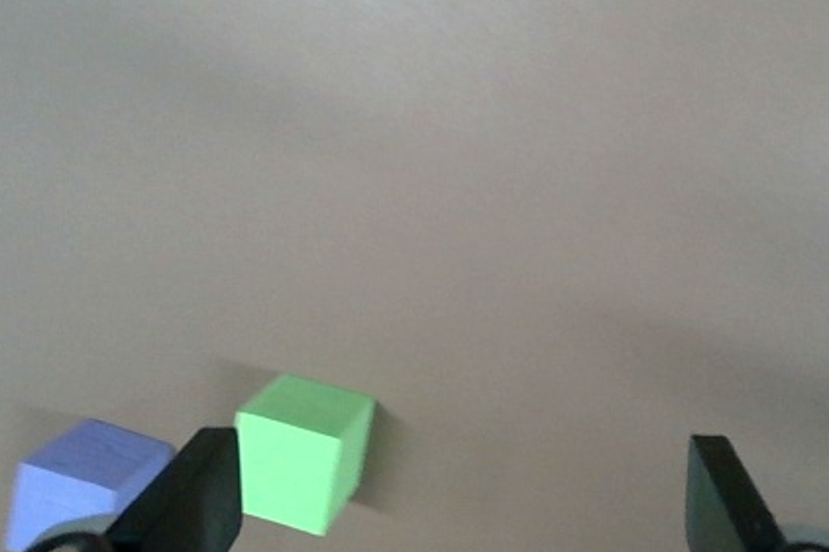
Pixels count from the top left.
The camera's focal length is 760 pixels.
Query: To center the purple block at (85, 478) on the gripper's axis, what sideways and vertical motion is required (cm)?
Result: left: 24.3, down: 13.5
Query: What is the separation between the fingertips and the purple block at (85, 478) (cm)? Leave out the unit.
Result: 38.8
